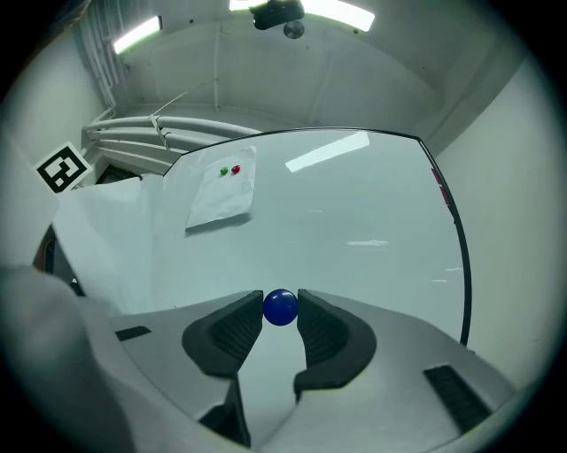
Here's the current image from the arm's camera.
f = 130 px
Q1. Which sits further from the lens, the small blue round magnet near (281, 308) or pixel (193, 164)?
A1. pixel (193, 164)

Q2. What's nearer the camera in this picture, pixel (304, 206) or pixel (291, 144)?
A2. pixel (304, 206)

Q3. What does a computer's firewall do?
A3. It filters network traffic

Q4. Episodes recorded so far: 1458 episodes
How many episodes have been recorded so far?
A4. 1458 episodes

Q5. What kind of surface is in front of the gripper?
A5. A glossy whiteboard in a room

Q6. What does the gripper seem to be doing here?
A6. It seems to be bringing a small round blue magnet to a whiteboard.

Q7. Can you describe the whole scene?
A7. A gripper with dark fingertips holds a small round blue object in front of a glossy white board. A sheet of paper is on the board with a green and a red round piece near its top. Bright ceiling lights, pipes and a black-and-white square marker are visible around the board.

